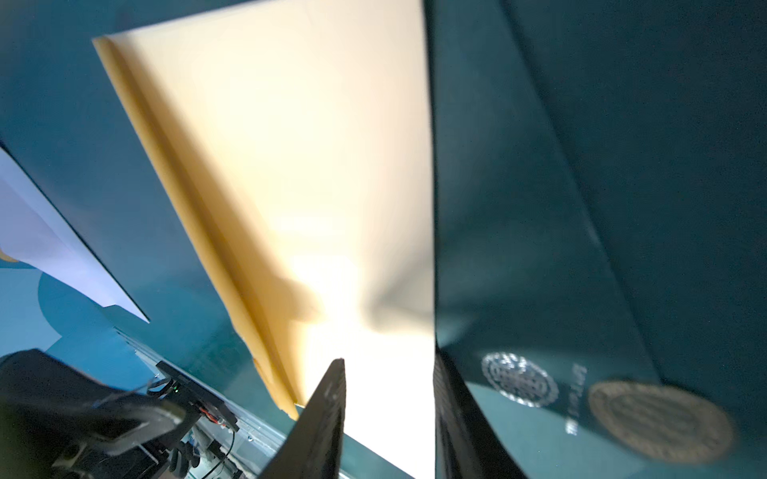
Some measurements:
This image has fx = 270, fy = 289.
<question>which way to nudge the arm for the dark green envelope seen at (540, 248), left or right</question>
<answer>Right.</answer>
